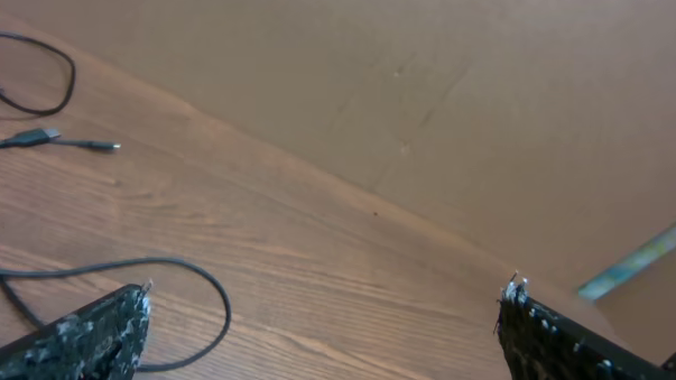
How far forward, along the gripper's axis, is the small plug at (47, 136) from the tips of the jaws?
29.0 cm
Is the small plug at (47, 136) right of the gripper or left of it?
left
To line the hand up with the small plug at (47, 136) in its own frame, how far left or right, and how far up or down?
left by 29.7 cm; down by 5.5 cm
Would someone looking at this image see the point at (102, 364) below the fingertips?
yes
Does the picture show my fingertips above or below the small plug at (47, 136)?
below
